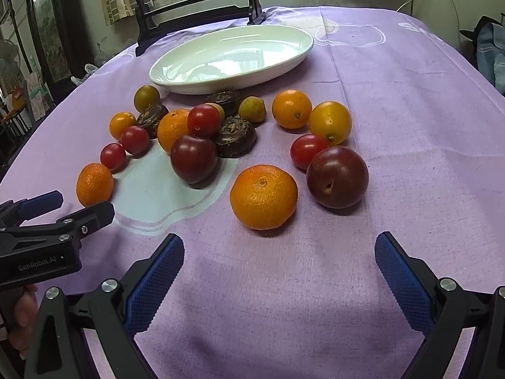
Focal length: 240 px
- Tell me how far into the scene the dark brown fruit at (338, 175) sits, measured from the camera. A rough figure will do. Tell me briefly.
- Estimated at 14 cm.
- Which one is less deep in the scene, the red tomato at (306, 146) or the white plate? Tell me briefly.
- The red tomato, by the look of it.
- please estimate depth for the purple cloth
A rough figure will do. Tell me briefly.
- Estimated at 11 cm.
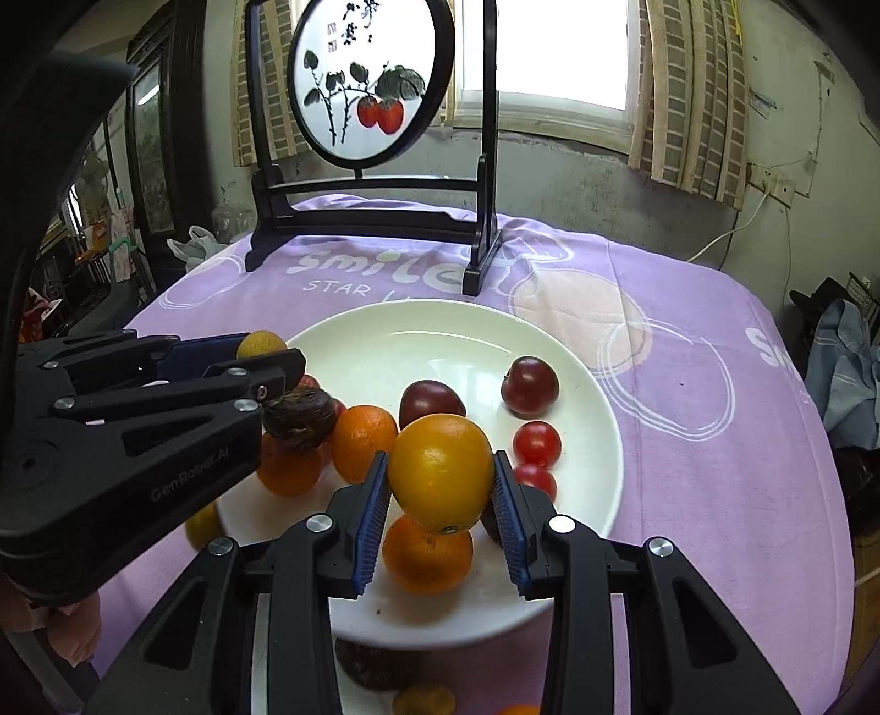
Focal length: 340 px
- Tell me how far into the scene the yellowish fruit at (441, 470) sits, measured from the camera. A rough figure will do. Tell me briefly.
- Estimated at 10 cm.
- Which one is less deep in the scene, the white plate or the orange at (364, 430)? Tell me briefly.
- The orange, by the look of it.
